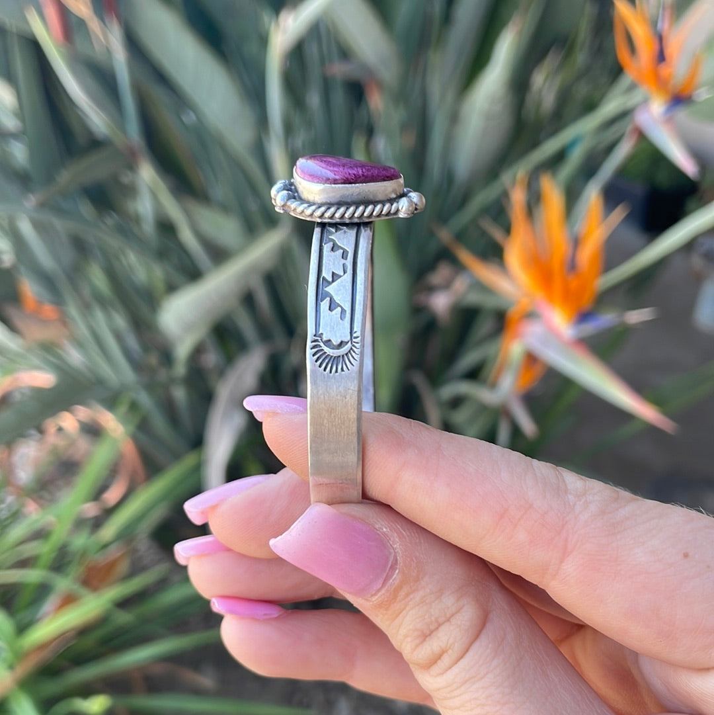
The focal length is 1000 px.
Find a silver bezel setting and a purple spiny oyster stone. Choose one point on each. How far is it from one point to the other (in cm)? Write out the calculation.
Silver bezel setting: pixel (344, 208), depth ≈ 15.2 cm
Purple spiny oyster stone: pixel (342, 170), depth ≈ 15.3 cm
Gap across the image ≈ 0.6 cm
Depth gap = 15.3 - 15.2 = 0.1 cm
Distance = sqrt(gap across the image^2 + depth gap^2) = sqrt(0.6^2 + 0.1^2) = 0.6 cm
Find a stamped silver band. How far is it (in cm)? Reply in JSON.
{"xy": [340, 315], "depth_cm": 15.1}
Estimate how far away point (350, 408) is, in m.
0.152
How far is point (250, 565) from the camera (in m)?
0.209
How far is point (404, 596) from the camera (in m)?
0.169
